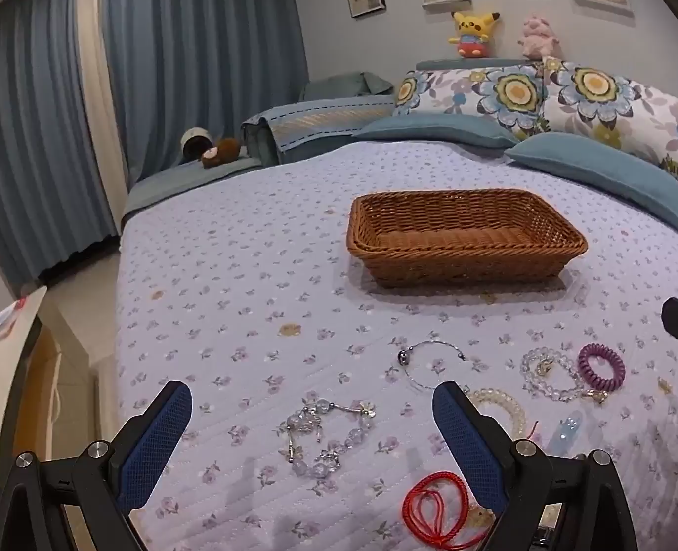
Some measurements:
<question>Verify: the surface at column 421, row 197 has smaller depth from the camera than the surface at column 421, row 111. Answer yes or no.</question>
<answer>yes</answer>
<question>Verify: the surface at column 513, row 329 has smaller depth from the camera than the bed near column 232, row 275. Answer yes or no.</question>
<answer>yes</answer>
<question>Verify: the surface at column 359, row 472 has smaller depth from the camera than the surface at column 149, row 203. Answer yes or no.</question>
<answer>yes</answer>
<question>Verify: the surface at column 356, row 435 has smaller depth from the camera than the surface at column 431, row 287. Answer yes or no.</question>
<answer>yes</answer>
